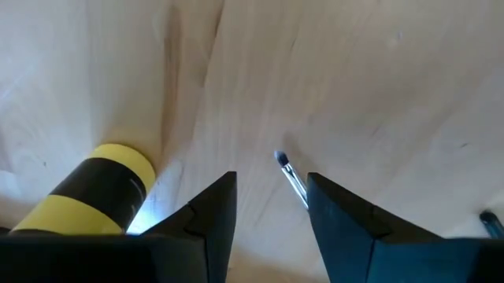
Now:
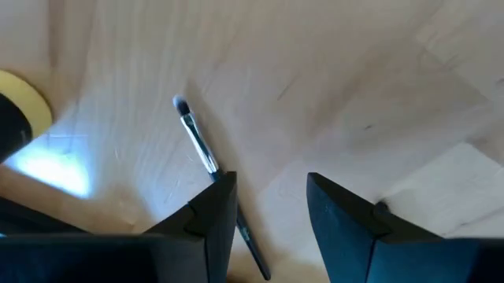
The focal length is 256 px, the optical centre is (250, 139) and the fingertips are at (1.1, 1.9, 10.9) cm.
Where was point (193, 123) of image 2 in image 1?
[291, 171]
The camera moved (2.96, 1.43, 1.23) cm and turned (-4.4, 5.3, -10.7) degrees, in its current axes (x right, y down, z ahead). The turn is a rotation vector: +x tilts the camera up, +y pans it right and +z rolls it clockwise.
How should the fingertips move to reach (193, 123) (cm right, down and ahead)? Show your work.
In image 1: (291, 171)
Lens distortion: small
With the camera's turn undone = (291, 171) rotated by (4.4, -5.3, 10.7) degrees = (262, 156)
Shift in x = 262 - 193 = 69 px
Pixels from centre = 262 - 250 = 12 px
Depth = (focal length * move right - pixels from centre * move ahead) / shift = (256 * 2.96 - 12 * 1.23) / 69 = (757.76 - 14.76) / 69 = 743 / 69 = 10.8 cm
Right of the camera = (x - centre x) * depth / focal length = (193 - 250) * 10.8 / 256 = -2.4 cm
Down from the camera = (y - centre y) * depth / focal length = (123 - 139) * 10.8 / 256 = -0.7 cm
From the fingertips = (right, down, depth) - fingertips = (-2.4, -0.7, 10.8) - (1.1, 1.9, 10.9) = (-3.5, -2.6, -0.1) cm
If I closed now, would that point be between the fingertips? no
